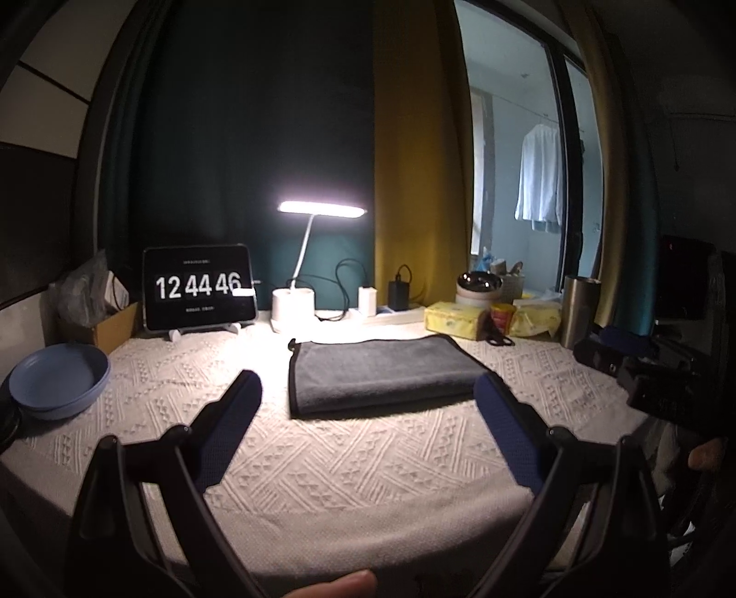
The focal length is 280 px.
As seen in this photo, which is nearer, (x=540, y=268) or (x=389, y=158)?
(x=389, y=158)

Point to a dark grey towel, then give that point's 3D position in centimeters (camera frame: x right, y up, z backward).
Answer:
(377,373), at (1.7, -10.9, -39.9)

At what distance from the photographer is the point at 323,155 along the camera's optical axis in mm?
572

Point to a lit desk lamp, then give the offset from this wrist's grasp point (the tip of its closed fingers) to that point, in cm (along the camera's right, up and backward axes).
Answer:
(295, 304), offset (-15.0, 2.2, -45.4)

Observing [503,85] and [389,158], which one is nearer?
[389,158]

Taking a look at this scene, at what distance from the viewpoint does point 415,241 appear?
687 millimetres

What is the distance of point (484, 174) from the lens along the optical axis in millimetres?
2219

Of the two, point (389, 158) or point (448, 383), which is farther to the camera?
point (389, 158)

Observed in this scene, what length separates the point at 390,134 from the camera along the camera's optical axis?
23.84 inches

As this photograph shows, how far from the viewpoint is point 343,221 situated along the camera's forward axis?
24.80 inches

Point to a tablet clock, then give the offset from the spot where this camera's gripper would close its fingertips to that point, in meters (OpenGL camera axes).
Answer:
[198, 288], offset (-0.345, 0.055, -0.378)

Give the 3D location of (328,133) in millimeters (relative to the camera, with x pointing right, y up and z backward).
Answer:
(-86, 373, -558)

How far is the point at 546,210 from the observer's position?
5.333 ft

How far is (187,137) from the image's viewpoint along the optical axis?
0.47 m

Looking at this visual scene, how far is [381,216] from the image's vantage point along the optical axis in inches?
26.11

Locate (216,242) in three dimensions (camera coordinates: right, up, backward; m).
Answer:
(-0.339, 0.126, -0.571)

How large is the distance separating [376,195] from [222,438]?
2.110 feet

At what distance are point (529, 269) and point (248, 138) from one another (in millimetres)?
2658

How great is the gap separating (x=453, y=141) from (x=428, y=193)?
160 millimetres

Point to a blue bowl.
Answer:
[58,380]

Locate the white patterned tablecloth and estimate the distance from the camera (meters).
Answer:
(322, 451), 0.250 meters

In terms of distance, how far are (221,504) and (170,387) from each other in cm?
21.3
